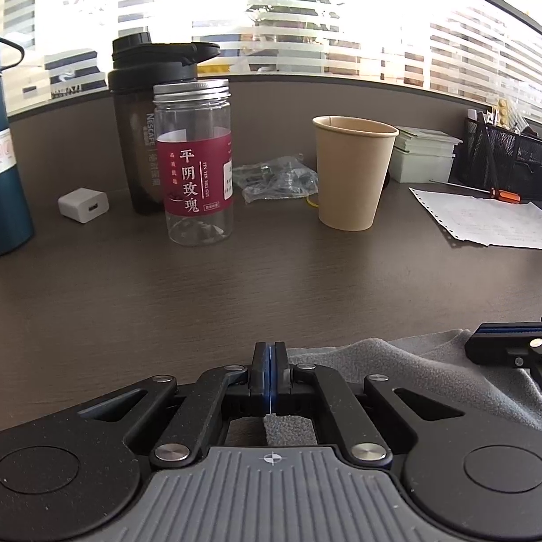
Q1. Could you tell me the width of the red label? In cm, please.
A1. About 5.6 centimeters.

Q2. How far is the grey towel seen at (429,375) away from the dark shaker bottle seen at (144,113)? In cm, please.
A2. About 30.0 centimeters apart.

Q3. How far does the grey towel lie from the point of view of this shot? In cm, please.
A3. The camera is 15.0 centimeters from the grey towel.

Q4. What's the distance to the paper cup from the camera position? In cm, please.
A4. It's 26.3 centimeters away.

